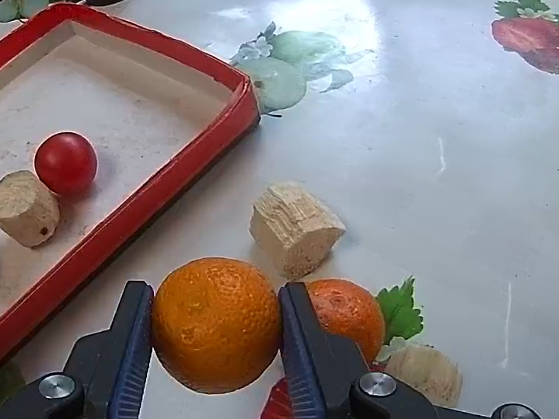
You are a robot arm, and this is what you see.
Input: Going sideways from the right border of the picture to the small beige cube at (x=292, y=228), would the path cross the red tomato at (x=64, y=158)'s horizontal position?
Output: no
Input: Which way, right or left, is the correct direction to pan the camera to centre the red tomato at (x=64, y=158)?
Output: left
